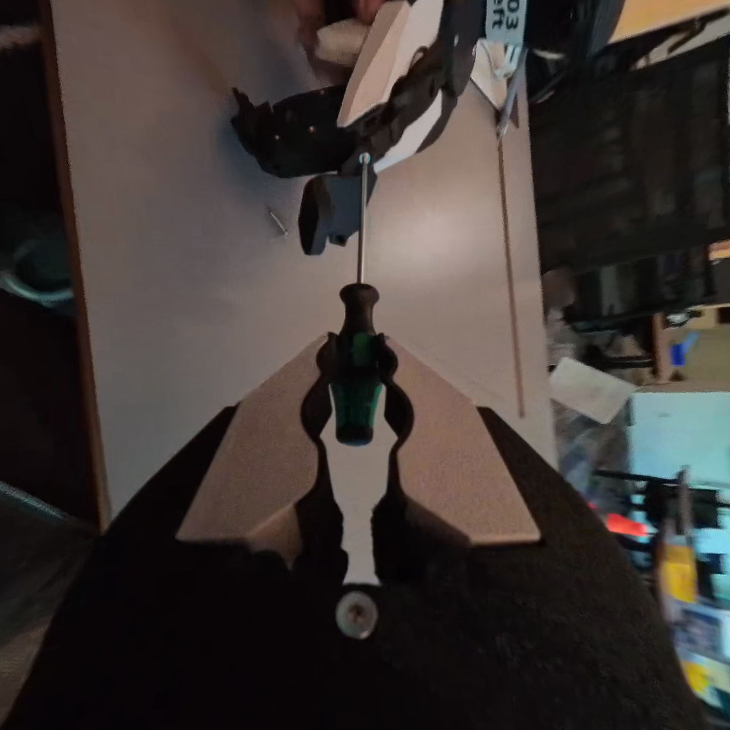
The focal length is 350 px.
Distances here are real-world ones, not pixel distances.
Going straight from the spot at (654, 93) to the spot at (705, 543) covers 197 inches.
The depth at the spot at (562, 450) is 123 inches.
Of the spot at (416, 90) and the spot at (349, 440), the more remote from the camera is the spot at (416, 90).
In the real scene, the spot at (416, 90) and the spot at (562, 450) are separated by 139 inches, point to point.
